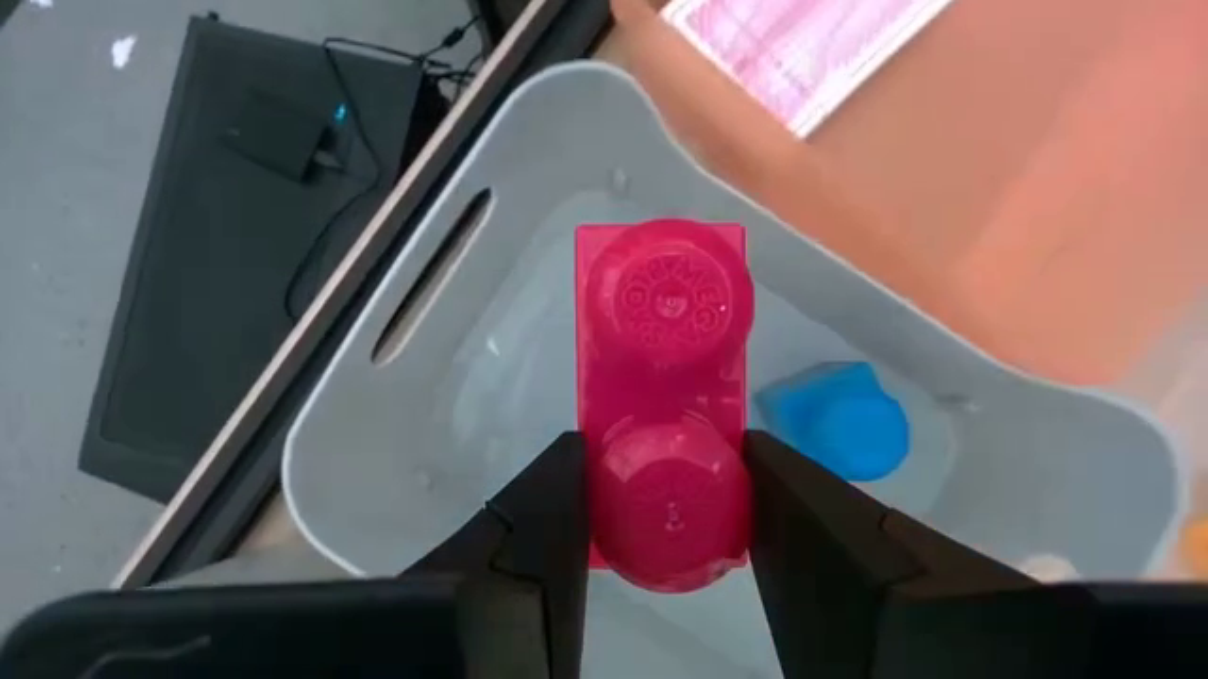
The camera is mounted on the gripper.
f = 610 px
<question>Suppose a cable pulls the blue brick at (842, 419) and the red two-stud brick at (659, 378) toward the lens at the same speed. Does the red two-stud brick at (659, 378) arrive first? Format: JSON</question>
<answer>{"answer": "yes"}</answer>
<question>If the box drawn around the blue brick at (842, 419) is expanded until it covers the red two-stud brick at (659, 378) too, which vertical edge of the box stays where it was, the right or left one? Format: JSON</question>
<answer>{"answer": "right"}</answer>
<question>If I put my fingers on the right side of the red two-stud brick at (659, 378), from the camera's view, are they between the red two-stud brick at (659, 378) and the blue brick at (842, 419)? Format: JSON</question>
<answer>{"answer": "yes"}</answer>
